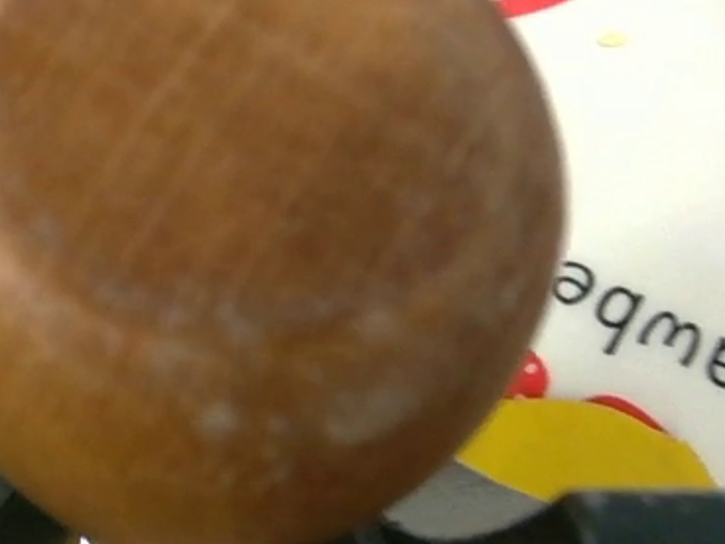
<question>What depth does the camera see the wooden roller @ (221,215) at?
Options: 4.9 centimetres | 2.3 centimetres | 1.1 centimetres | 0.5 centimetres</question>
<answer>4.9 centimetres</answer>
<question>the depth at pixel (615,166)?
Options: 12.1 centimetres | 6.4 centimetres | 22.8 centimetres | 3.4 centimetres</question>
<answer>22.8 centimetres</answer>
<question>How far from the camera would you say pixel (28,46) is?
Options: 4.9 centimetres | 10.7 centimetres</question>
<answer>4.9 centimetres</answer>
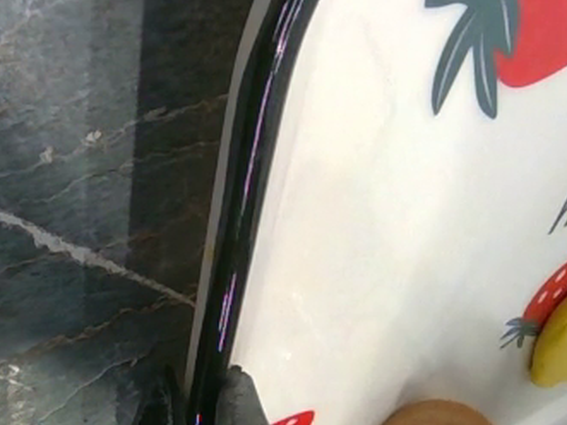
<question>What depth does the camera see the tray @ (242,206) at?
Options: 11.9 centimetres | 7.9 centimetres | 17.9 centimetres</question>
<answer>11.9 centimetres</answer>
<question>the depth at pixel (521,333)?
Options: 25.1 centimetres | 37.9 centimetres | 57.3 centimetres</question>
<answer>25.1 centimetres</answer>
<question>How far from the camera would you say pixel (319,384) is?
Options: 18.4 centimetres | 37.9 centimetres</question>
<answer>18.4 centimetres</answer>
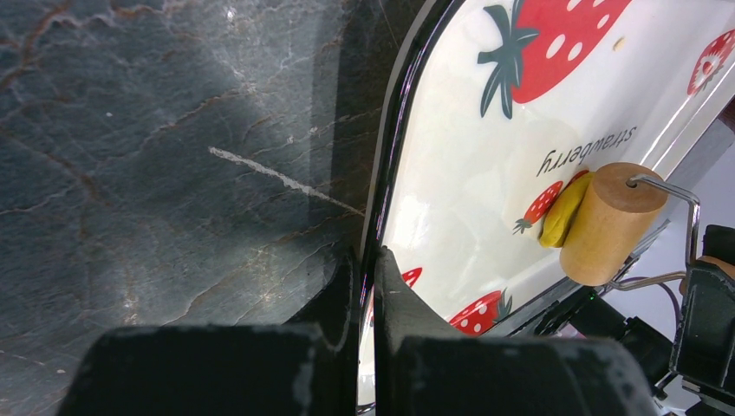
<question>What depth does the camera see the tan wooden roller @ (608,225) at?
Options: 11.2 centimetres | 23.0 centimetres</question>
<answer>23.0 centimetres</answer>
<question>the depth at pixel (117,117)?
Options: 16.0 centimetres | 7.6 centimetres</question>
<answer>7.6 centimetres</answer>
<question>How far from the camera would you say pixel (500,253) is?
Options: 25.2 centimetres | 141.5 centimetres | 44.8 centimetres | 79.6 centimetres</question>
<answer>25.2 centimetres</answer>
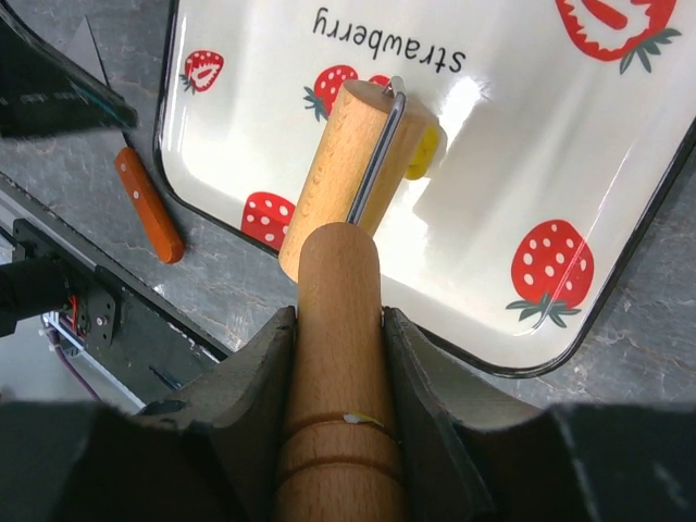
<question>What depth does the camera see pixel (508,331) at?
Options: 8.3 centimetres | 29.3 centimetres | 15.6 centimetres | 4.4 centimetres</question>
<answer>29.3 centimetres</answer>
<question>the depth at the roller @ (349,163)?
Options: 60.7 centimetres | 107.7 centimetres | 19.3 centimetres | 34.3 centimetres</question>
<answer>19.3 centimetres</answer>
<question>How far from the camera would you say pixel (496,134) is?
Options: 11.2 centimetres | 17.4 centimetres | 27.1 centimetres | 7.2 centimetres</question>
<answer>27.1 centimetres</answer>
